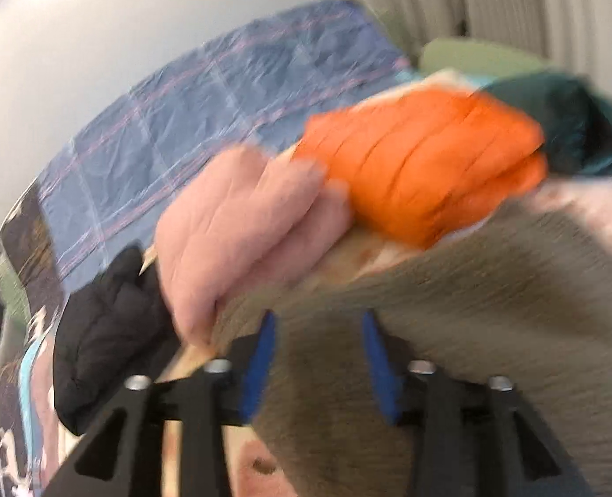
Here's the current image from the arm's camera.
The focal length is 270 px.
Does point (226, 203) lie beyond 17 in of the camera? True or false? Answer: false
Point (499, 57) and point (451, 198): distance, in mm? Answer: around 831 mm
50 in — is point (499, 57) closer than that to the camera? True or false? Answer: true
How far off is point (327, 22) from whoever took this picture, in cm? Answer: around 78.6 cm
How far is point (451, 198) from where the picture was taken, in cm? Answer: around 20.8 cm
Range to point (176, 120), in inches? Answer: around 29.6 in
